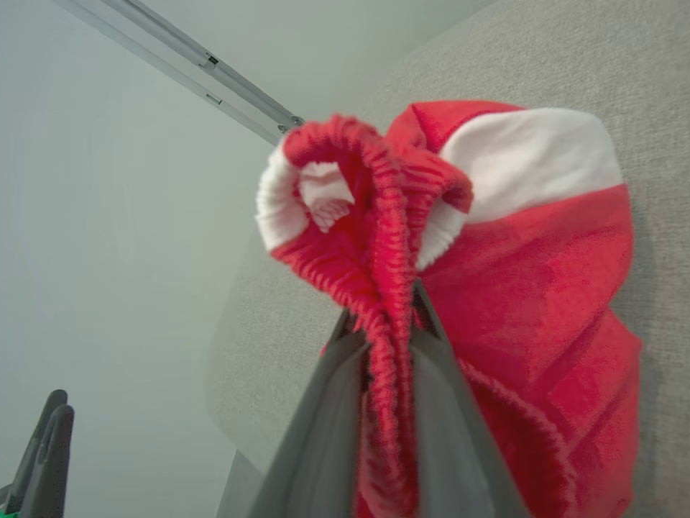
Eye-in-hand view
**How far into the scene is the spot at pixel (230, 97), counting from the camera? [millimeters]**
943 mm

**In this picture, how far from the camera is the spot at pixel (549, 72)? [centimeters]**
22.9 cm

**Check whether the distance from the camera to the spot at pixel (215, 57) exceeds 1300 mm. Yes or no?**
no

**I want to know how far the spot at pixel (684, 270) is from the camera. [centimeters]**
13.3 cm

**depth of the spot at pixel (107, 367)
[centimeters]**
74.3 cm

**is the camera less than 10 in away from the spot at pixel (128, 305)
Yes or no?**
no

